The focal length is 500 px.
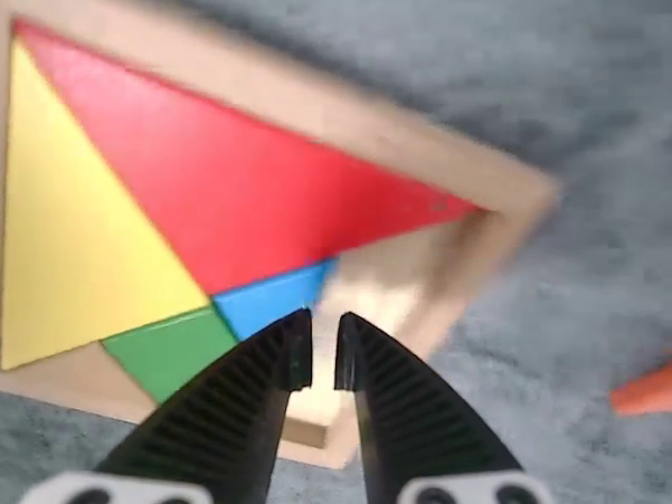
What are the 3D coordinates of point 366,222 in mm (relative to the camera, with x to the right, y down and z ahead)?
(7, -7, 115)

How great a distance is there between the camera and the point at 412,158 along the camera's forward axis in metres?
0.105

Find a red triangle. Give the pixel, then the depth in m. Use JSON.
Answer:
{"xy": [262, 191], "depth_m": 0.111}

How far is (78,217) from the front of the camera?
0.383ft

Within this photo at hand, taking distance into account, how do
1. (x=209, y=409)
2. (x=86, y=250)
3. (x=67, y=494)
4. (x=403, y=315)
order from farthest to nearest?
(x=403, y=315)
(x=86, y=250)
(x=209, y=409)
(x=67, y=494)

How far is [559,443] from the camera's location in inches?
7.04

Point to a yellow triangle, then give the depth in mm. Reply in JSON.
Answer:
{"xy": [83, 247], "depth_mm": 122}

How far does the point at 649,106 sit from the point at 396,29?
0.057 metres

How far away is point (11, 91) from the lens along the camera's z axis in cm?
10.2

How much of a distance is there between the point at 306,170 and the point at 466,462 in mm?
64

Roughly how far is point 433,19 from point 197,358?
0.104 meters

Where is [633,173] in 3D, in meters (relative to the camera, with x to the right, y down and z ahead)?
(0.069, -0.018, 0.116)

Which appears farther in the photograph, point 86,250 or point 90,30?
point 86,250

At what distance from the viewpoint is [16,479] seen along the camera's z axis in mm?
199

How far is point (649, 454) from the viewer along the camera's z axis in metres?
0.182

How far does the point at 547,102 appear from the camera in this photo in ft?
0.349

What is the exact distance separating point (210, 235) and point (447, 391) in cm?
6.3

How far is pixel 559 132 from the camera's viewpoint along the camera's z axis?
11.0cm

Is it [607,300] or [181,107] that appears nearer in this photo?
[181,107]
